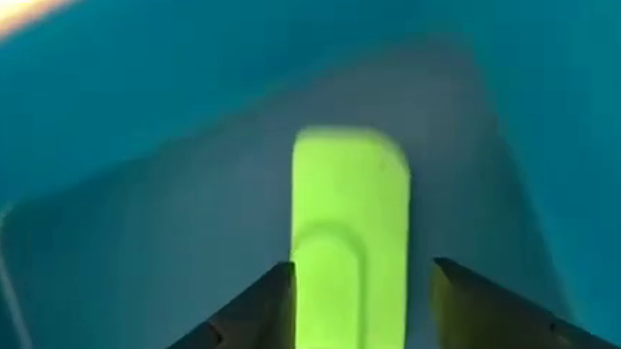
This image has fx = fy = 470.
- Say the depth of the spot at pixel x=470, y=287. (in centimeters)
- 8.7 centimeters
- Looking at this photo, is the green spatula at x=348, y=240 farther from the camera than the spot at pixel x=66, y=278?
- no
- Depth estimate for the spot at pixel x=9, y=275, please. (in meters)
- 0.157 meters
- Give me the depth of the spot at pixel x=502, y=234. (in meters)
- 0.122 meters
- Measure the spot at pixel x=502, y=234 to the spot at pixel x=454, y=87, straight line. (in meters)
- 0.040 meters
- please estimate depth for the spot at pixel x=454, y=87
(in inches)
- 4.9 inches
